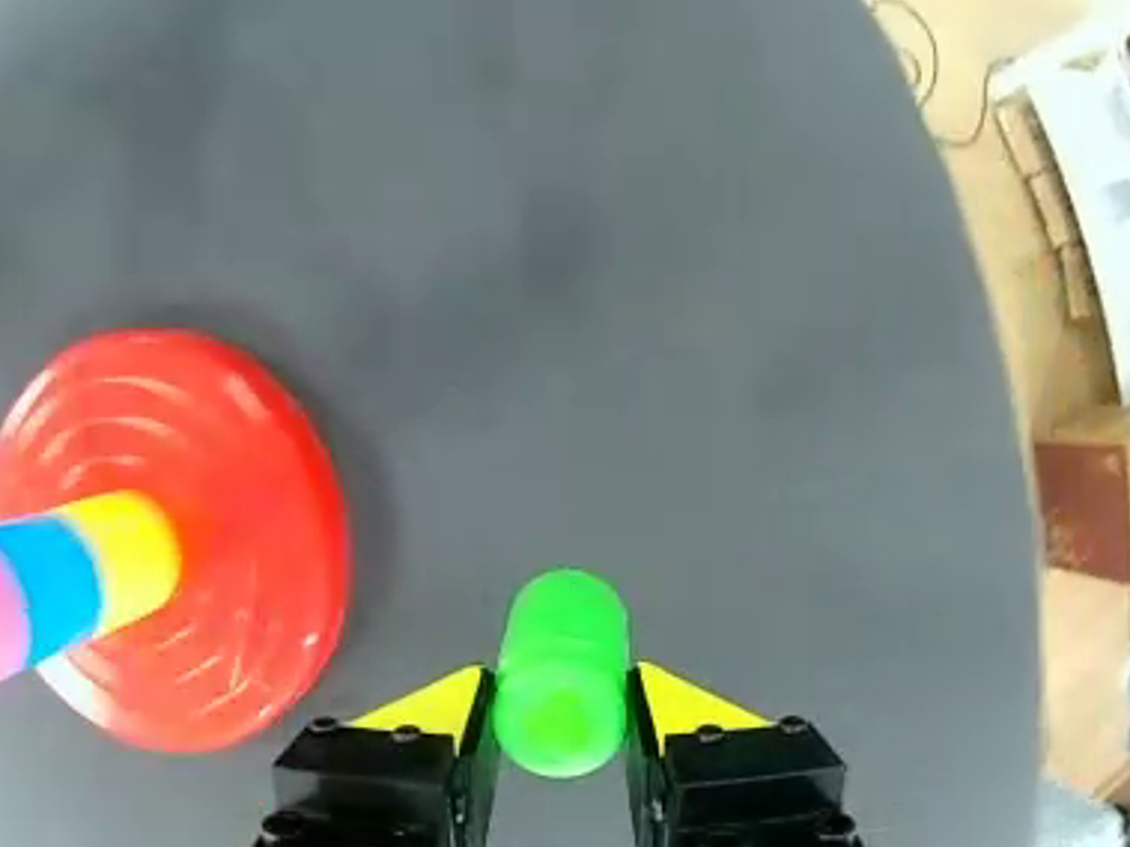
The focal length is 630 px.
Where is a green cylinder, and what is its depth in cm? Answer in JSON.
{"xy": [567, 627], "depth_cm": 11.5}
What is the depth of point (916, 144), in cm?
25.4
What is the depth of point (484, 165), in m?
0.230
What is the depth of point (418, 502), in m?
0.235
